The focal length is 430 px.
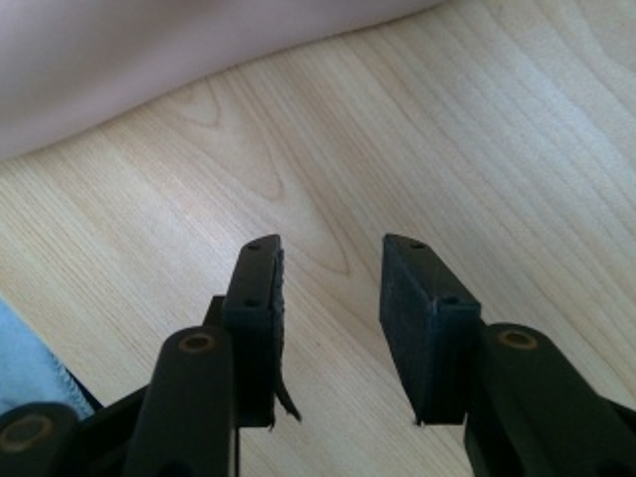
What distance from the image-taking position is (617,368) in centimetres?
17.6

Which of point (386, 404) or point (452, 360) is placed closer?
point (452, 360)

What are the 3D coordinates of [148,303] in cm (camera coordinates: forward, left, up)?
(17.2, 6.9, -2.6)

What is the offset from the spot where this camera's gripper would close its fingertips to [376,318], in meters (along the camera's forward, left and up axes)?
(0.060, -0.020, -0.025)

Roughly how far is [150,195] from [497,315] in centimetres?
14.3

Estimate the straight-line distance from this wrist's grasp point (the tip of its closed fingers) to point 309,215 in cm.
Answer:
5.6

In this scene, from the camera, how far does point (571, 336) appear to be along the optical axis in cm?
17.4

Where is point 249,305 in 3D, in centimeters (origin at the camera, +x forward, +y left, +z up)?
(7.6, 1.2, -1.2)

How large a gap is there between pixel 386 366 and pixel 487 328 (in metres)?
0.109

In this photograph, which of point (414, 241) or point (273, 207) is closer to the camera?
point (414, 241)

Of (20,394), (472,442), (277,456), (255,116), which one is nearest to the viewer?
(472,442)

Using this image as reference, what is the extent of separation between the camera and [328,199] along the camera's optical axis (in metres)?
0.165

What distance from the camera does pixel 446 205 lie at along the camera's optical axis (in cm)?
16.5

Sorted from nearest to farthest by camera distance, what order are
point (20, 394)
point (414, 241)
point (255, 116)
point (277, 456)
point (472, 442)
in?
1. point (472, 442)
2. point (414, 241)
3. point (255, 116)
4. point (277, 456)
5. point (20, 394)

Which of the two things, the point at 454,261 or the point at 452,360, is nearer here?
the point at 452,360

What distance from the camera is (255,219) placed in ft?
0.545

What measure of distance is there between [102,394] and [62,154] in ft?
0.332

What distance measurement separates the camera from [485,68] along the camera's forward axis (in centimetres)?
15.7

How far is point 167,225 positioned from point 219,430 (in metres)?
0.127

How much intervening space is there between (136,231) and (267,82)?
0.077 metres

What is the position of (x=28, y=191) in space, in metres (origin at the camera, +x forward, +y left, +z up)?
(0.165, 0.114, 0.018)

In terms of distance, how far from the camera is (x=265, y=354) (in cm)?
7.4

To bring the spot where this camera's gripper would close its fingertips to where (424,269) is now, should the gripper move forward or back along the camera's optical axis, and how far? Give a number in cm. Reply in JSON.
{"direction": "back", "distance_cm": 2.7}

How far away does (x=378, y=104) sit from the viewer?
159 mm

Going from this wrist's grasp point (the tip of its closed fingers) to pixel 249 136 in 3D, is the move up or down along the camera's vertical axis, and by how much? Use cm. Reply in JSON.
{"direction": "up", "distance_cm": 4.5}

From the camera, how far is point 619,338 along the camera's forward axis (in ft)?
0.571

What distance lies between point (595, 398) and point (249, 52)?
0.137 m
